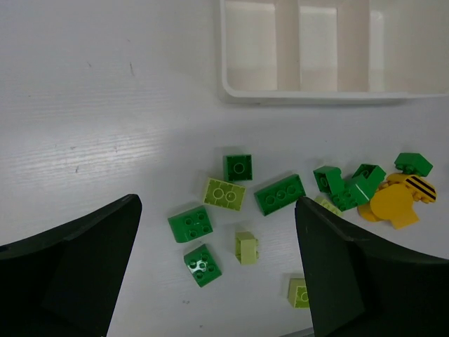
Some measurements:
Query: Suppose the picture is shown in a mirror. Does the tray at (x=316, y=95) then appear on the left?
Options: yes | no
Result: yes
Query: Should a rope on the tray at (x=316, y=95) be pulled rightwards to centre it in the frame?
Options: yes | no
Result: no
